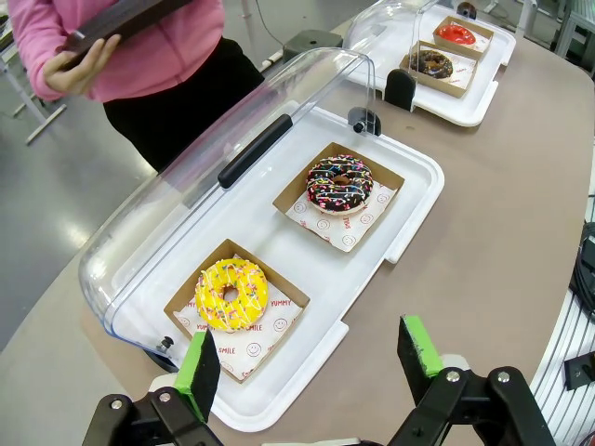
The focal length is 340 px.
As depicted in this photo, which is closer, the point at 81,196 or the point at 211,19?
the point at 211,19

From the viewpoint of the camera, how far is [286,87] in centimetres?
34.4

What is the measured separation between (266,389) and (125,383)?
20.5cm

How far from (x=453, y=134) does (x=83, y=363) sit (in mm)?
1724

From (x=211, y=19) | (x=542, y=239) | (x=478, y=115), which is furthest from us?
(x=211, y=19)

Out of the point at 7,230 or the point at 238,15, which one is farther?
the point at 238,15

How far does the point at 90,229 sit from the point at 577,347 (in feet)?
7.090

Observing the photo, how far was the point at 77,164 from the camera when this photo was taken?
2001 mm

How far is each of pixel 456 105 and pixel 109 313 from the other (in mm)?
624

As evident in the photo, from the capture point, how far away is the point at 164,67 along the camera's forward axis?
0.616 m

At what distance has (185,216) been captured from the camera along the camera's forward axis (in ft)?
0.900

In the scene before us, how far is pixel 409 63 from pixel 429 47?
0.468ft

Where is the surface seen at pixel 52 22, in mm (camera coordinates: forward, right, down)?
(406, -443, -371)

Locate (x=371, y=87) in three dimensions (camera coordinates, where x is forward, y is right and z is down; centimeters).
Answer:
(42.8, 10.2, -19.2)

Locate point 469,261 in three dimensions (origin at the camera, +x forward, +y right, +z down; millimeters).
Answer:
(421, 236, 47)

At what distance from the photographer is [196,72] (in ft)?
2.276

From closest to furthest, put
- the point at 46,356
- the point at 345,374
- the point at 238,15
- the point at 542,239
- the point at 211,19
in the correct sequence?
1. the point at 345,374
2. the point at 542,239
3. the point at 211,19
4. the point at 46,356
5. the point at 238,15

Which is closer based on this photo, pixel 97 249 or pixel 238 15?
pixel 97 249

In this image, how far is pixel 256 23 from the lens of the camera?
2378mm

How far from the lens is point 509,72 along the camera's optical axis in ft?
1.988

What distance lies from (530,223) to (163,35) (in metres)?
0.737

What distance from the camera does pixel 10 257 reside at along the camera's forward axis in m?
1.693

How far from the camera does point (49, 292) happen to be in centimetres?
150.8
